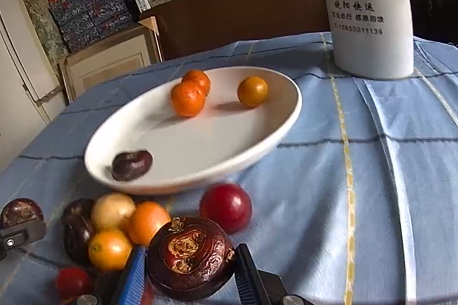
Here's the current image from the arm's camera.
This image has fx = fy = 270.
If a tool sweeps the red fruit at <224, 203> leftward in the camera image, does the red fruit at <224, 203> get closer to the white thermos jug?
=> no
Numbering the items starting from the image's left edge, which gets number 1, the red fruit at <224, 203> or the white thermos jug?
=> the red fruit
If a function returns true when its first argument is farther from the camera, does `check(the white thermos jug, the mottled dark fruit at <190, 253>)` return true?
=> yes
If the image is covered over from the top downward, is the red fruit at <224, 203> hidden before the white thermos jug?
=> no
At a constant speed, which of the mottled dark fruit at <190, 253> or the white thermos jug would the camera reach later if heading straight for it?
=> the white thermos jug
